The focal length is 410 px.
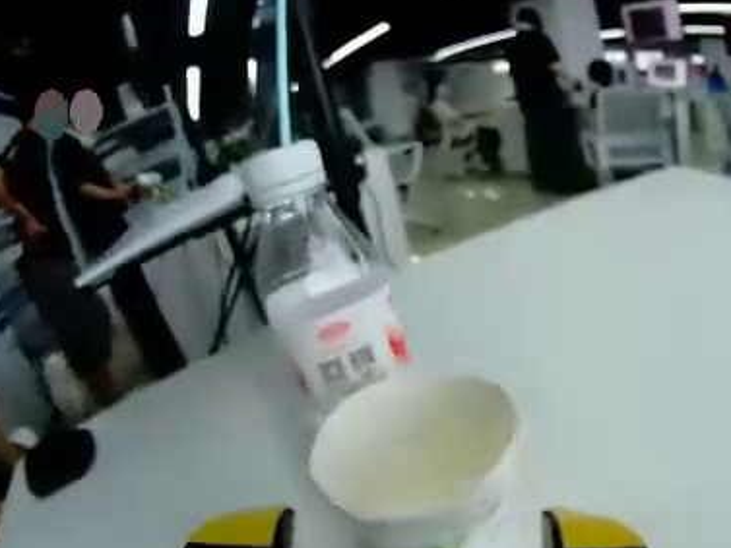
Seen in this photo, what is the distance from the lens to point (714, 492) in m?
0.125

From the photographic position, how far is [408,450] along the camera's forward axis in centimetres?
13.4

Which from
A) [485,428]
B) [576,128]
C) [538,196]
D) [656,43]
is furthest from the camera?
[538,196]

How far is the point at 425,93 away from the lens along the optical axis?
4.240 meters

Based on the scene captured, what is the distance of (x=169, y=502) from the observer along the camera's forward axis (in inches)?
9.08

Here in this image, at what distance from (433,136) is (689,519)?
4480 millimetres

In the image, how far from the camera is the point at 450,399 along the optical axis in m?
0.148

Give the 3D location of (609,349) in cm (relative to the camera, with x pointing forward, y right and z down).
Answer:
(25.1, 17.3, 5.0)

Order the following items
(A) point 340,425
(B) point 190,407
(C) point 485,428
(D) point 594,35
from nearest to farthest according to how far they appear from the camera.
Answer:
(C) point 485,428 < (A) point 340,425 < (B) point 190,407 < (D) point 594,35

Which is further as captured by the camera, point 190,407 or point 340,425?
point 190,407

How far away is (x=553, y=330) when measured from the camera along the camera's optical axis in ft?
0.959

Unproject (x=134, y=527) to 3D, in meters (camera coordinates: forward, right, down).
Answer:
(0.213, -0.169, 0.166)

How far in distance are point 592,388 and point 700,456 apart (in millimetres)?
87

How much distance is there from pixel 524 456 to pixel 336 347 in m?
0.123

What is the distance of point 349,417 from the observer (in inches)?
5.98

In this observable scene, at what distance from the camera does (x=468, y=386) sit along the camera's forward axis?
0.148 meters

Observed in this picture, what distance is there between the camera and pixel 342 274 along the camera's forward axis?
168mm

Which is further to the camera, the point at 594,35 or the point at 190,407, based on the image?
the point at 594,35

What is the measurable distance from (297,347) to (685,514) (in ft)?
0.658

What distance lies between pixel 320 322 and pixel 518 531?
134 millimetres

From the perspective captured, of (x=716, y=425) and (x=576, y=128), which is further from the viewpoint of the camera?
(x=576, y=128)

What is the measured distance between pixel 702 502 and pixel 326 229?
221 millimetres

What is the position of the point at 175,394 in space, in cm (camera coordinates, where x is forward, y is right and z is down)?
(36.5, -19.2, 11.2)
